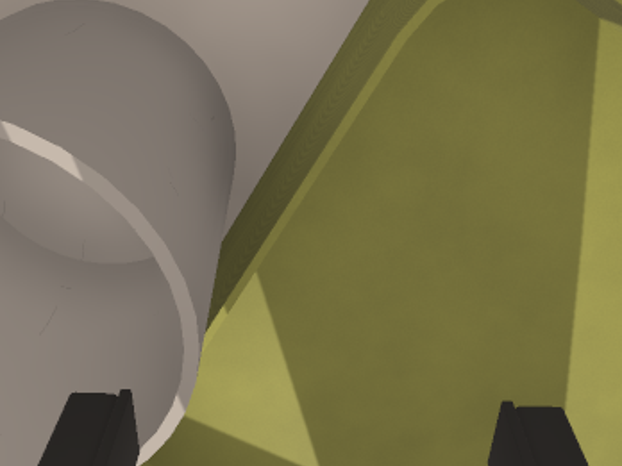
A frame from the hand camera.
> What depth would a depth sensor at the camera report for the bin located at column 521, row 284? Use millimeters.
254 mm.
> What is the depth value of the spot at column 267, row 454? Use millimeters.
288 mm.
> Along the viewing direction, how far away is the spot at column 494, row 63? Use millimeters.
218 mm.
